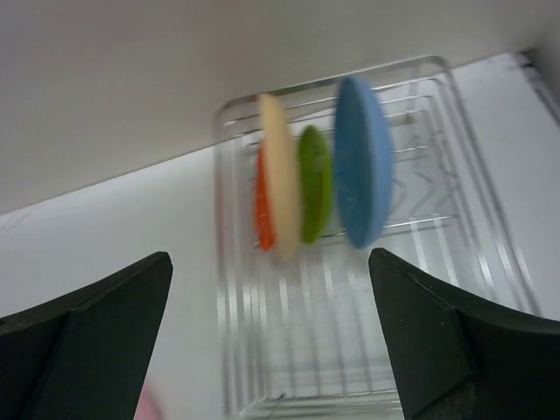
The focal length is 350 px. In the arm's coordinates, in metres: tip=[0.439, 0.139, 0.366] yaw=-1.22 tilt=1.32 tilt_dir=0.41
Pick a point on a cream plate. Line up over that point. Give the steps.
Cream plate: at (278, 174)
Going straight down, the gripper lands at: (341, 335)
Offset right in the image ≈ -0.028 m
Offset up in the image ≈ 0.120 m
Image right, in the arm's axes = (cos(yaw), sin(yaw)) = (cos(-1.22), sin(-1.22)) = (0.344, -0.939)
Image up, in the arm's axes = (-sin(yaw), cos(yaw)) = (0.939, 0.344)
Move = offset right * image right + offset up * image up = -0.028 * (0.344, -0.939) + 0.120 * (0.939, 0.344) = (0.103, 0.068) m
Target = tip + move = (0.439, 0.139) + (0.103, 0.068) = (0.542, 0.207) m
Length of the move = sqrt(0.103^2 + 0.068^2) = 0.123 m
Lined up to begin with (within 0.02 m)? 0.123 >= 0.02, so no
